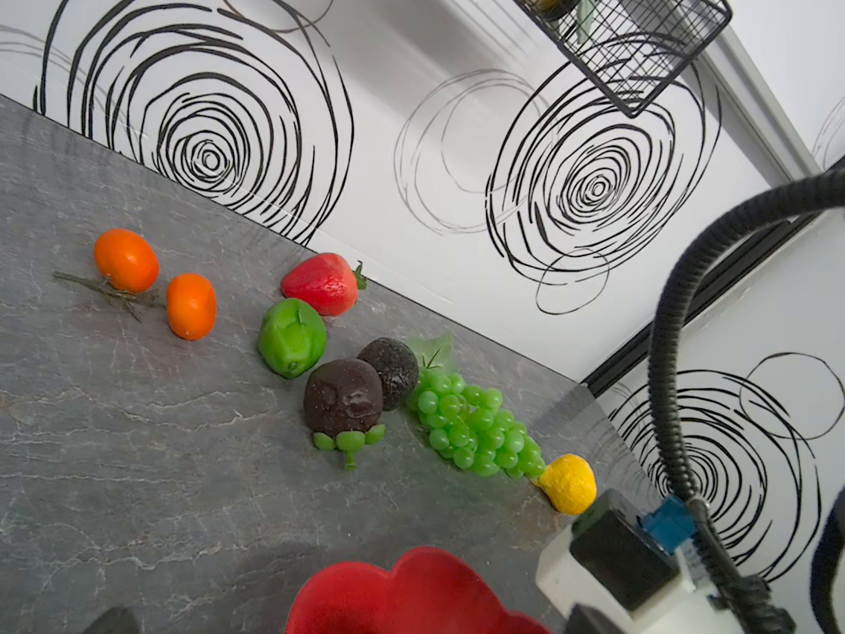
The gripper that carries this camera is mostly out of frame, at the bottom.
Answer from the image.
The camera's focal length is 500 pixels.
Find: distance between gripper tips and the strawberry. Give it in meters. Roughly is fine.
0.39 m

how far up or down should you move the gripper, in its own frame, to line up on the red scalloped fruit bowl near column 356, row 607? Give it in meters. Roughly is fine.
down by 0.14 m

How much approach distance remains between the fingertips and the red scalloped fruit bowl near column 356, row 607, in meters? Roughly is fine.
0.11 m

